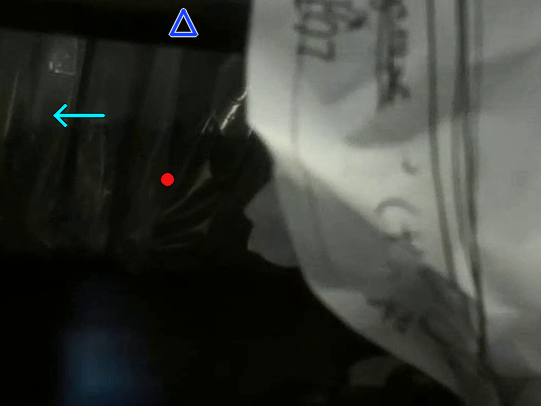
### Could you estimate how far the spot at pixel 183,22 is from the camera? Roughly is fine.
11 cm

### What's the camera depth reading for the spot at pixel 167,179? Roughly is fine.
47 cm

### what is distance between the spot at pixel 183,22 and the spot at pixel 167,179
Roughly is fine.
37 cm

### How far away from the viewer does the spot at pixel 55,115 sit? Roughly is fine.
45 cm

